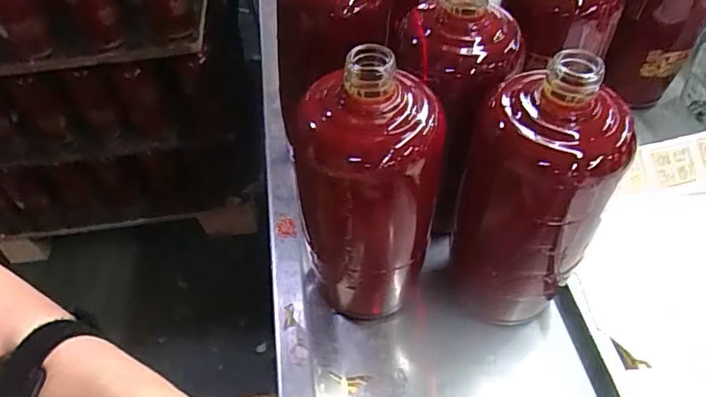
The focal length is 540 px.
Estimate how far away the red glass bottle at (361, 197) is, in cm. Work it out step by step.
Edge pixels: (382, 45), (349, 318)
Physical size ≈ 16.6 cm
Size in pixels = √((382 − 349)² + (318 − 45)²) = 275 px
Depth = focal length × physical size / size in pixels = 540 × 16.6 / 275 = 32.6 cm
